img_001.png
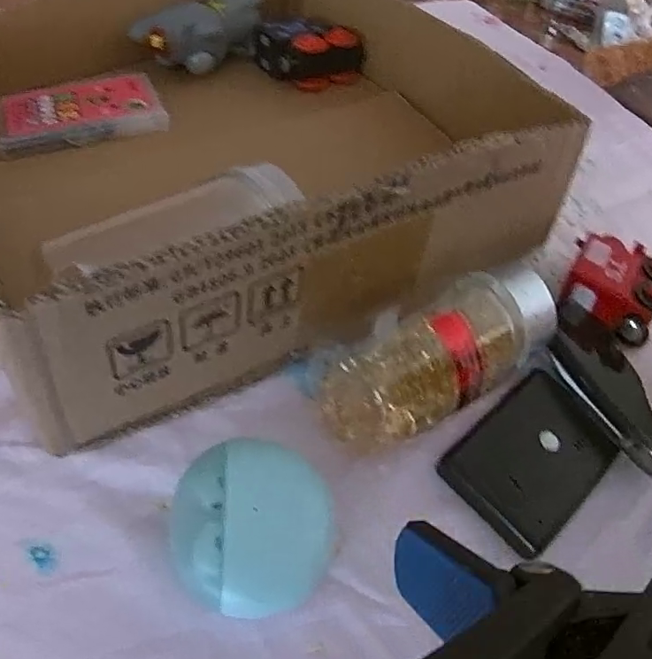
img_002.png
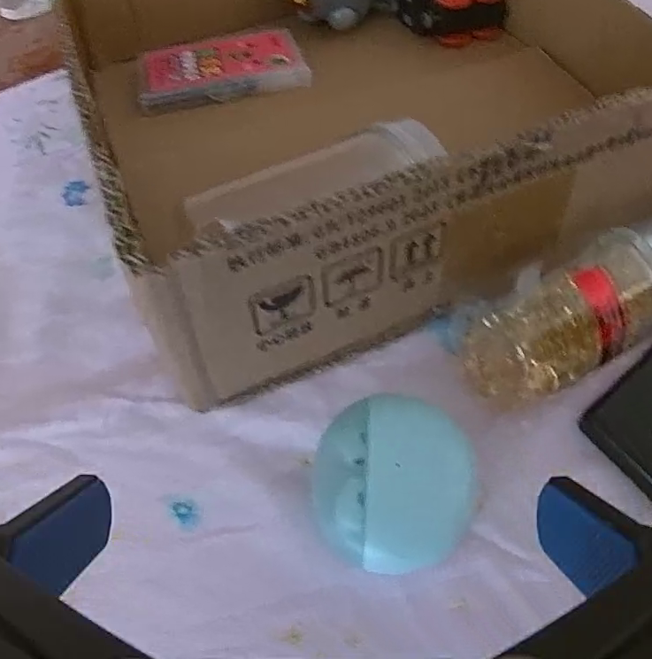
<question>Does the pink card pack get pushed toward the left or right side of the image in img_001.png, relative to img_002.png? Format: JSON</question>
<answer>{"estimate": "left"}</answer>
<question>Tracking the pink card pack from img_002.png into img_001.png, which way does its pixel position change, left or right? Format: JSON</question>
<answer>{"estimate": "left"}</answer>
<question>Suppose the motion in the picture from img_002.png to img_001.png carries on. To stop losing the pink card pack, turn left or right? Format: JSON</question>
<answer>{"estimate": "left"}</answer>
